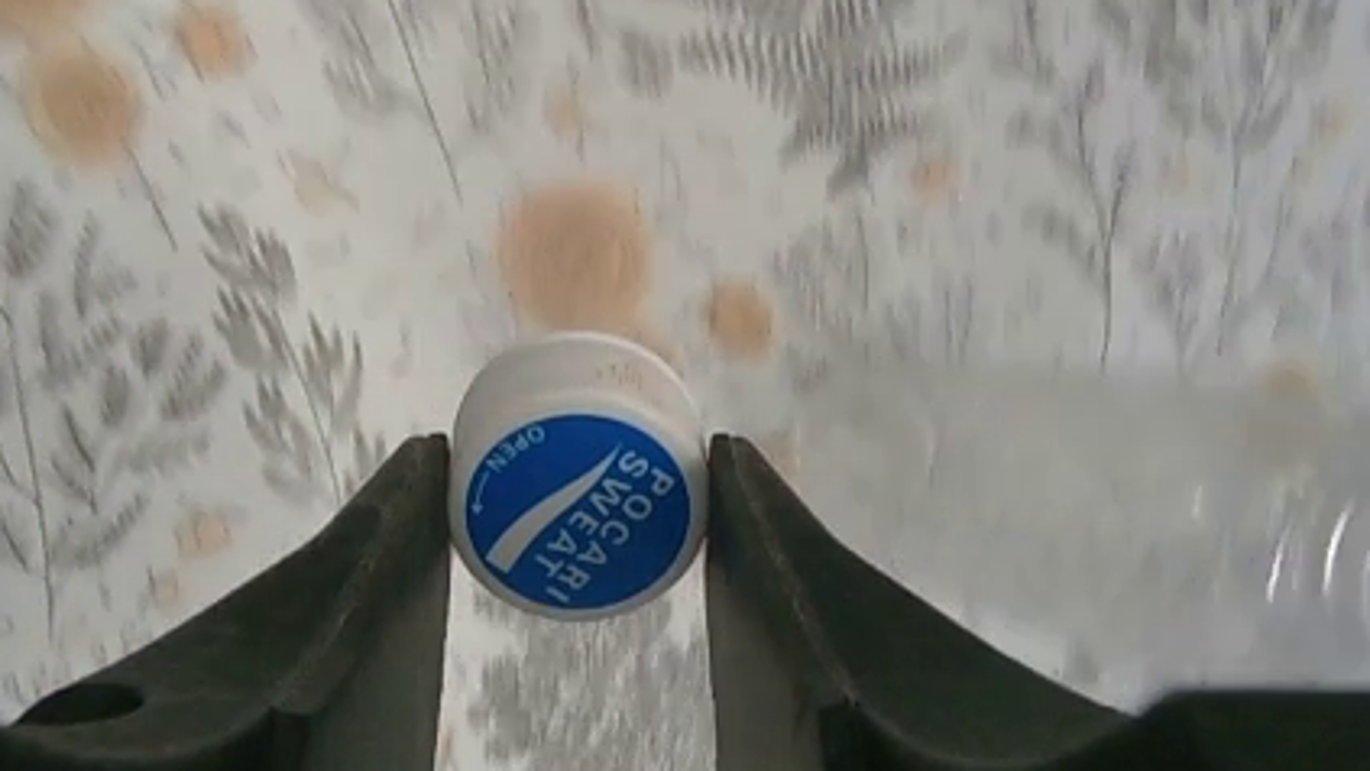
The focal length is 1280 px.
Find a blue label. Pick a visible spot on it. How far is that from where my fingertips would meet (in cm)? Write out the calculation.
Where the fingertips would meet: at (582, 469), depth ≈ 14.9 cm
Blue label: at (581, 503), depth ≈ 13.8 cm
Ahead = object depth - fingertip depth = 13.8 - 14.9 = -1.1 cm
Right of the fingertips ≈ 0.0 cm
Down from the fingertips ≈ 0.2 cm
Total distance = √(ahead² + right² + down²) = √((-1.1)² + 0.0² + 0.2²) = 1.1 cm
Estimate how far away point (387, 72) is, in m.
0.359
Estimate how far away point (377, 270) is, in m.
0.359
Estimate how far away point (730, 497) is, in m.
0.126
